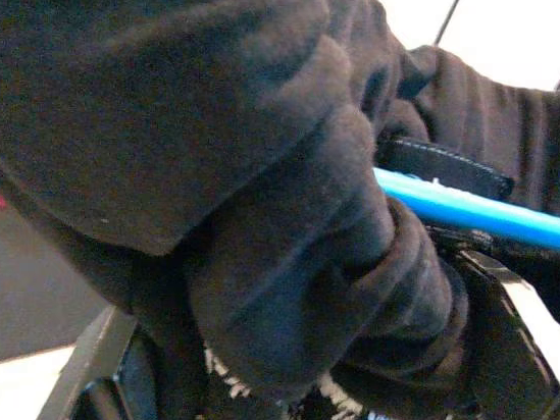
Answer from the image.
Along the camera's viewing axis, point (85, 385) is sixty-five millimetres out.
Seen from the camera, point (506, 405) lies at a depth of seventy-six millimetres.
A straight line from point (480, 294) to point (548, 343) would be eighteen millimetres long.
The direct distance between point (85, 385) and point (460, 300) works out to seventy-three millimetres.
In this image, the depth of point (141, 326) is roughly seventy-three millimetres.
